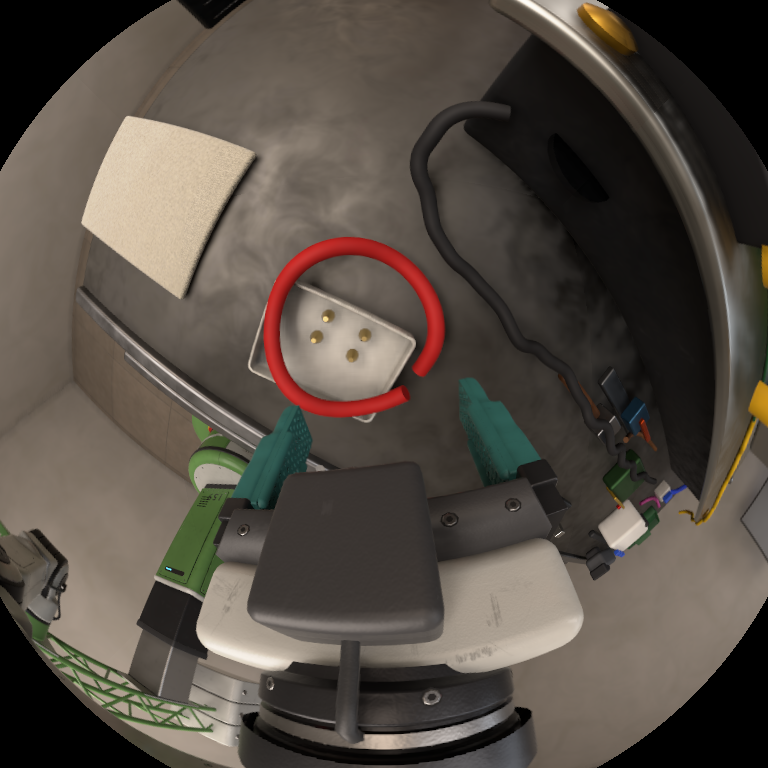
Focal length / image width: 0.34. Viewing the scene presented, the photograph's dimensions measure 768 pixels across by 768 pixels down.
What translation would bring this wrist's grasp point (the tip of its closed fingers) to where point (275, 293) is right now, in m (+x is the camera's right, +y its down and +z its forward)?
(-0.114, -0.114, 0.098)

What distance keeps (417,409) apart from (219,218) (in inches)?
14.89

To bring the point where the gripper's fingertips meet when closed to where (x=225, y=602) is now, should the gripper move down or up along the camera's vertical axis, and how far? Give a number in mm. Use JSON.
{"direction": "down", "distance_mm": 38}

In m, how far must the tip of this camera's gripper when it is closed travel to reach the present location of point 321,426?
0.246

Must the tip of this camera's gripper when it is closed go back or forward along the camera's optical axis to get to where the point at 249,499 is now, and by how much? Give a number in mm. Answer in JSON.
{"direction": "back", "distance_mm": 69}

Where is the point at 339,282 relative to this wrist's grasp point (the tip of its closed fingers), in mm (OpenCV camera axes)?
(-51, -136, 136)

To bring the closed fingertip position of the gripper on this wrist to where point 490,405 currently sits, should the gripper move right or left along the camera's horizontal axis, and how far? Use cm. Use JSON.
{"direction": "right", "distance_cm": 5.2}

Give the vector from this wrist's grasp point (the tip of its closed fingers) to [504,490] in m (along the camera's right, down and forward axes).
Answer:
(0.036, 0.013, -0.093)

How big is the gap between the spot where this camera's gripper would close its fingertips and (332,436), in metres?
0.252

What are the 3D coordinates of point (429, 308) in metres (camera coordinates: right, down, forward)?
(0.050, -0.082, 0.277)

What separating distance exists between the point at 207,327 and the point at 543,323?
46.9 centimetres

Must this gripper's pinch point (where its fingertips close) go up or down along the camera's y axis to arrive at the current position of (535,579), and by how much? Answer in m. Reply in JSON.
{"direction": "down", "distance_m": 0.025}

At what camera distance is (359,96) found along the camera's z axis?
0.182 m

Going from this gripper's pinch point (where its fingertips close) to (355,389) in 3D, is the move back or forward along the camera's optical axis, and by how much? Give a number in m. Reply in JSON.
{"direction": "forward", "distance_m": 0.194}

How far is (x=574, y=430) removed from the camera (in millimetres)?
400

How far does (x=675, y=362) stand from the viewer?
22.2 centimetres

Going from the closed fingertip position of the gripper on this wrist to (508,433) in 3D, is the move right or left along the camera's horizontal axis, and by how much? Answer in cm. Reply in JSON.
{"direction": "right", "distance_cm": 5.2}

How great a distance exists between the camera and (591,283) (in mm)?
285

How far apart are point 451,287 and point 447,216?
0.087 m

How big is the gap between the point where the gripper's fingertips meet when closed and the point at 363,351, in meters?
0.182
